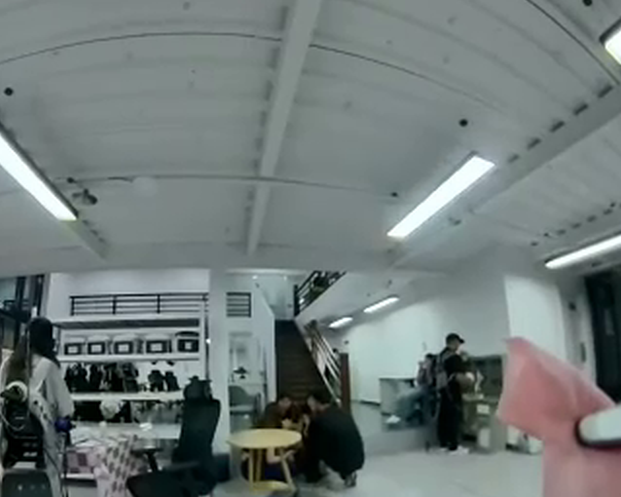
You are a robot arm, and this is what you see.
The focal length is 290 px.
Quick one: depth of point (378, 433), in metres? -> ~3.33 m.
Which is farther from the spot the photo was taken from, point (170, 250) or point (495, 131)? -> Point (170, 250).
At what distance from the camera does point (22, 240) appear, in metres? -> ~2.68 m.
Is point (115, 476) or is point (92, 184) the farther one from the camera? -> Point (92, 184).
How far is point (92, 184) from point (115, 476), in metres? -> ~2.37 m.
